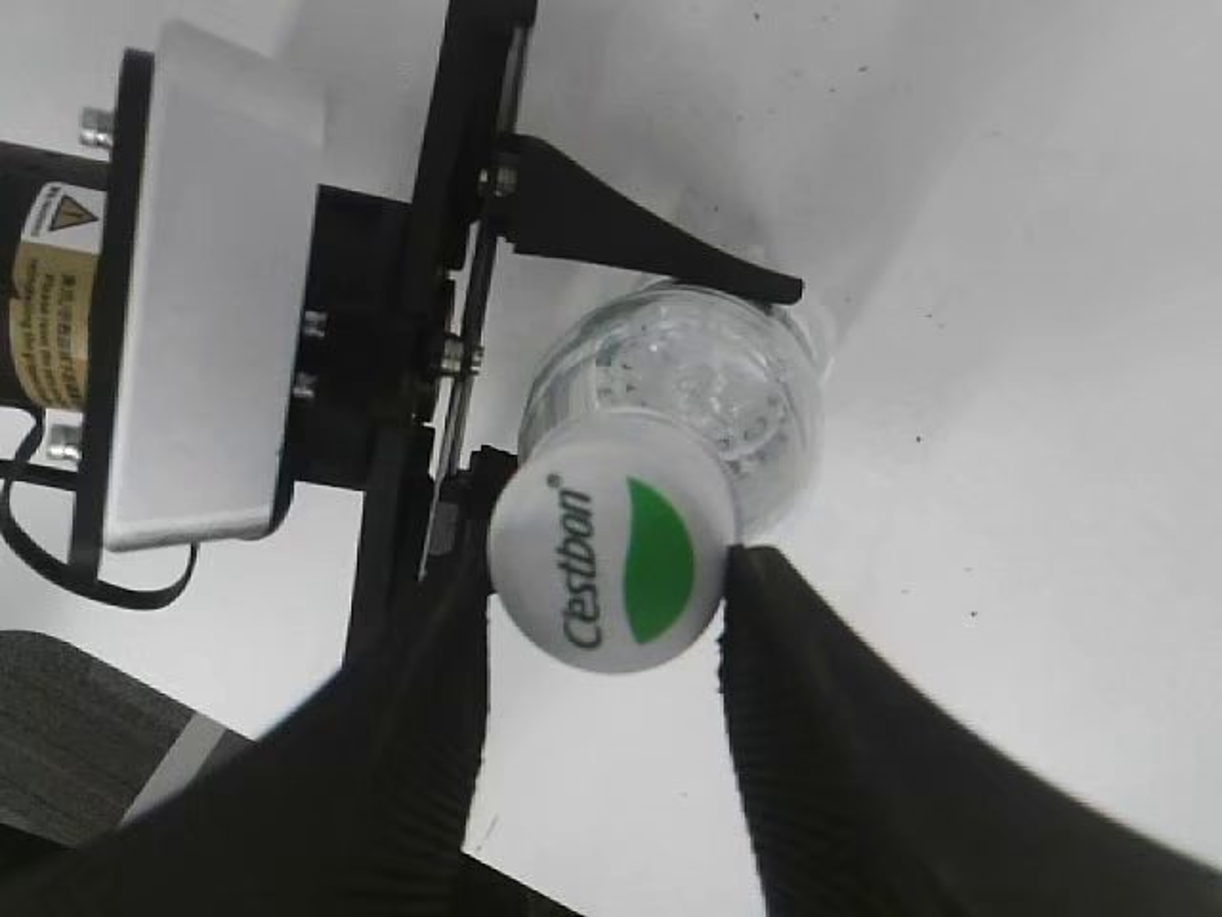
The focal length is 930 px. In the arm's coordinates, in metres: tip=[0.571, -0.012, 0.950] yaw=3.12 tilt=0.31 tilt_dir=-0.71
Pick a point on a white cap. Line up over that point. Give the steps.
White cap: at (611, 551)
Where the gripper would land: (607, 620)
Offset right in the image ~ 0.002 m
Offset up in the image ~ 0.012 m
Image right, in the arm's axes = (cos(yaw), sin(yaw)) = (cos(3.12), sin(3.12)) = (-1.000, 0.022)
Image up, in the arm's axes = (-sin(yaw), cos(yaw)) = (-0.022, -1.000)
Move = offset right * image right + offset up * image up = 0.002 * (-1.000, 0.022) + 0.012 * (-0.022, -1.000) = (-0.002, -0.012) m
New position = tip + move = (0.571, -0.012) + (-0.002, -0.012) = (0.569, -0.024) m
Distance to move = sqrt((-0.002)**2 + (-0.012)**2) = 0.012 m
Lined up before moving (within 0.02 m)? 0.012 < 0.02, so yes
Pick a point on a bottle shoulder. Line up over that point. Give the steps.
Bottle shoulder: at (716, 392)
Where the gripper would land: (607, 620)
Offset right in the image ~ 0.008 m
Offset up in the image ~ 0.018 m
Image right, in the arm's axes = (cos(yaw), sin(yaw)) = (cos(3.12), sin(3.12)) = (-1.000, 0.022)
Image up, in the arm's axes = (-sin(yaw), cos(yaw)) = (-0.022, -1.000)
Move = offset right * image right + offset up * image up = 0.008 * (-1.000, 0.022) + 0.018 * (-0.022, -1.000) = (-0.008, -0.018) m
New position = tip + move = (0.571, -0.012) + (-0.008, -0.018) = (0.563, -0.030) m
Distance to move = sqrt((-0.008)**2 + (-0.018)**2) = 0.01970 m
Lined up before moving (within 0.02 m)? 0.01970 < 0.02, so yes
